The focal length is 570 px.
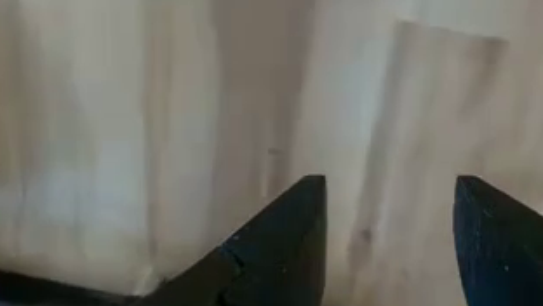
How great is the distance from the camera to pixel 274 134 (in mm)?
250

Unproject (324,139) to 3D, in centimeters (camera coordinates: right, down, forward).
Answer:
(2.4, -0.6, 24.6)

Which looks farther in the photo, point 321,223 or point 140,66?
point 140,66

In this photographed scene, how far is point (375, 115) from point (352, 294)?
105 mm

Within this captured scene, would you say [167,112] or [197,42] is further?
[167,112]

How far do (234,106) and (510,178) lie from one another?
12.4 centimetres

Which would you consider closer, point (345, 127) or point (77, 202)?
point (345, 127)

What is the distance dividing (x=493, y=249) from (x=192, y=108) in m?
0.186

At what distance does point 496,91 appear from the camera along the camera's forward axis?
0.711ft

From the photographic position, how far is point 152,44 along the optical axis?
0.239m

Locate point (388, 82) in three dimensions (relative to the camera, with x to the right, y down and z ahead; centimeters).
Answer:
(4.8, -2.9, 22.5)

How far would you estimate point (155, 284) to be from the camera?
314 millimetres

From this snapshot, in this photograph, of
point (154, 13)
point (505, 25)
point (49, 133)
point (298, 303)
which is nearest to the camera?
point (298, 303)

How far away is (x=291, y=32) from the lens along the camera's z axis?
0.223 metres

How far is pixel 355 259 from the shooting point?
0.278 metres

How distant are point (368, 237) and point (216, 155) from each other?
0.081m

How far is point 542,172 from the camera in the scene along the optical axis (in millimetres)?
232

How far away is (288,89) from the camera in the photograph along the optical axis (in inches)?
9.32

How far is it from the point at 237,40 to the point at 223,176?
2.68 inches

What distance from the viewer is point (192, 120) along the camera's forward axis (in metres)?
0.255

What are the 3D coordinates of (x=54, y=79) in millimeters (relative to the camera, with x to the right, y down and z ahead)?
(-94, -33, 259)

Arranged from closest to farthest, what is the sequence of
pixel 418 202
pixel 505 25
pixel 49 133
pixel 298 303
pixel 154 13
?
pixel 298 303 < pixel 505 25 < pixel 154 13 < pixel 418 202 < pixel 49 133
